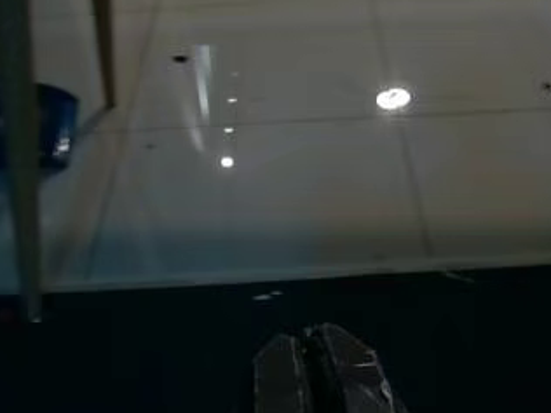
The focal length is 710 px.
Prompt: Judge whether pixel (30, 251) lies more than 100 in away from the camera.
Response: no

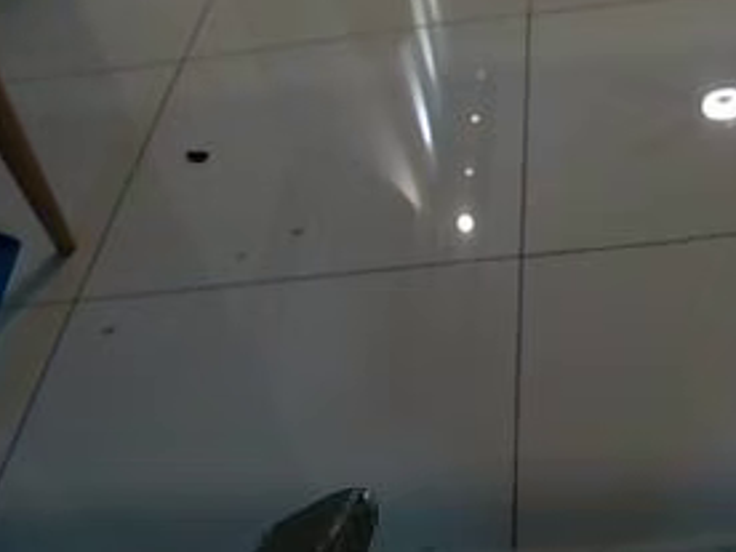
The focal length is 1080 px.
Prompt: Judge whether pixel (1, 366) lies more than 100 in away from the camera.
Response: no

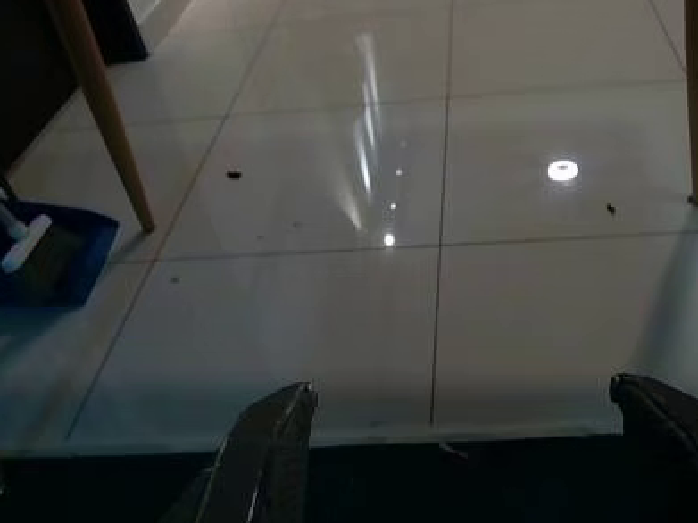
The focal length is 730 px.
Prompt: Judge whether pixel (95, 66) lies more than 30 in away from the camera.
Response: yes

